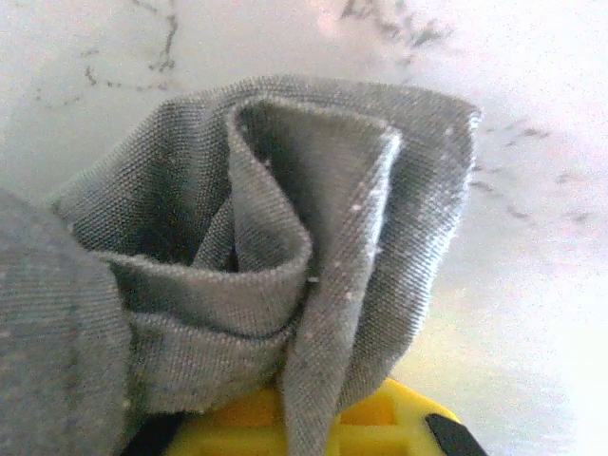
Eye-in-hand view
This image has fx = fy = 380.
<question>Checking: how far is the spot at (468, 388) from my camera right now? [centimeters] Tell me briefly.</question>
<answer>I'd say 8.2 centimetres.</answer>
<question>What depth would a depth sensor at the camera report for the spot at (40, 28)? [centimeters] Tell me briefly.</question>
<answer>7.1 centimetres.</answer>
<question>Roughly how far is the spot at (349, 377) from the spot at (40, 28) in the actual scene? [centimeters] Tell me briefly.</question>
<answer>~8.6 centimetres</answer>
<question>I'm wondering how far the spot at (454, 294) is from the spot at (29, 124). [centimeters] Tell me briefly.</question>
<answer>Straight line: 10.4 centimetres.</answer>
